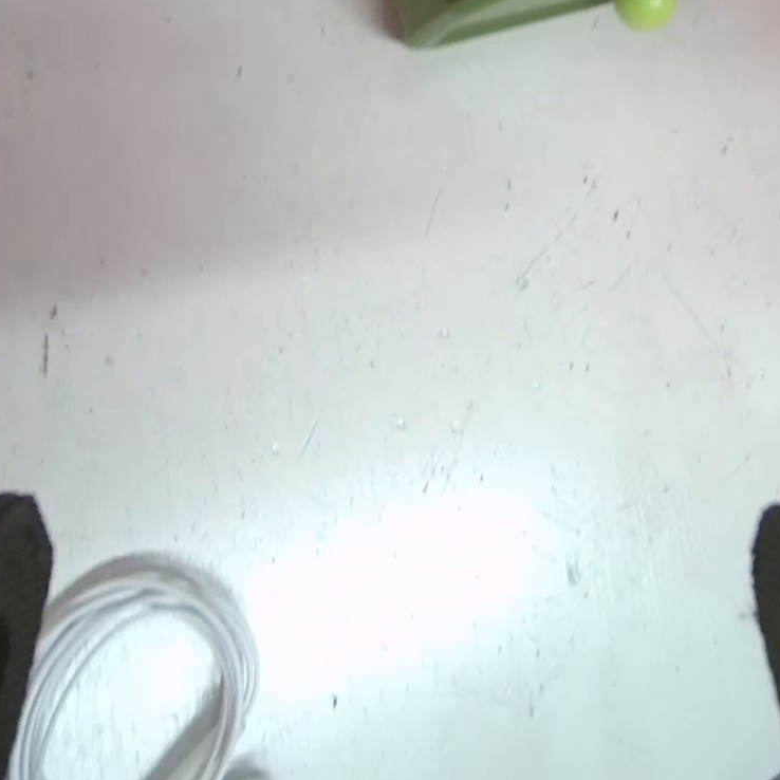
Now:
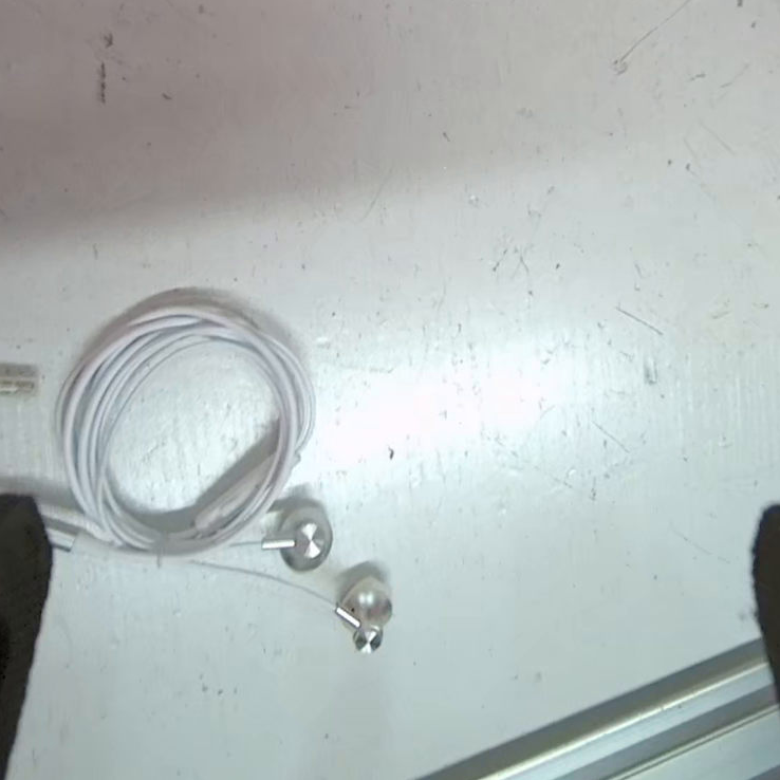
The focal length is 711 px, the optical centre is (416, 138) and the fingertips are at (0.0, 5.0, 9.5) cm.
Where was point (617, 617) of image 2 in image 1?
out of view
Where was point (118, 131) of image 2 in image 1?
[60, 401]
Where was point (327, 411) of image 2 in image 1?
[270, 666]
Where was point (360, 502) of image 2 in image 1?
[306, 762]
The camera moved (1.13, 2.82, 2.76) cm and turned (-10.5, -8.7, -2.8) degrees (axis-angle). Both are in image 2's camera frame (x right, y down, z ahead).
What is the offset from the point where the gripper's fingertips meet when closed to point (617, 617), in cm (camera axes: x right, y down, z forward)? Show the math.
In image 1: out of view, so can't triangulate
Depth ≈ 24.3 cm
Right of the camera ≈ 6.9 cm
Down from the camera ≈ 15.4 cm
Offset = (right, down, depth) − fingertips = (6.9, 15.4, 24.3) − (0.0, 5.0, 9.5) = (6.9, 10.4, 14.8) cm
Between the fingers? no
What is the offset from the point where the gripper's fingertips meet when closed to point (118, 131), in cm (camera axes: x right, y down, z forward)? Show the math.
In image 1: (60, 401)
Lens distortion: small, but non-square pixels can throw off triangulation
Depth ≈ 19.5 cm
Right of the camera = (x − centre x) × depth / focal length = (118 − 416) × 19.5 / 711 = -8.2 cm
Down from the camera = (y − centre y) × depth / focal length = (131 − 138) × 19.5 / 711 = -0.2 cm
Offset = (right, down, depth) − fingertips = (-8.2, -0.2, 19.5) − (0.0, 5.0, 9.5) = (-8.2, -5.2, 10.0) cm
Between the fingers? no
